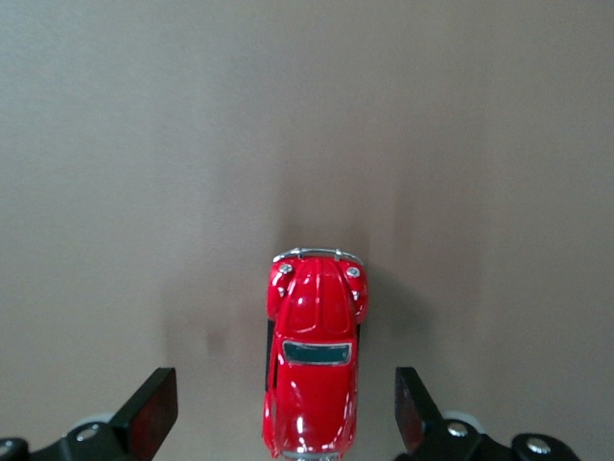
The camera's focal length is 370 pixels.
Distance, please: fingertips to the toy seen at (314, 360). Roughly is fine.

About 1 in from the toy seen at (314, 360).

